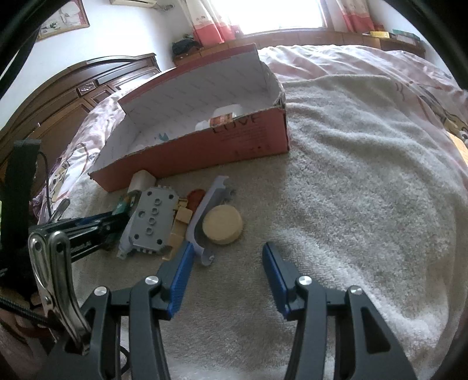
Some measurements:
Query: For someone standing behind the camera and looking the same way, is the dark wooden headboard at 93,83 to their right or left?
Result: Left.
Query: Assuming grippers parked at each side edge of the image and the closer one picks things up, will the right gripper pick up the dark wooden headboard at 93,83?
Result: No.
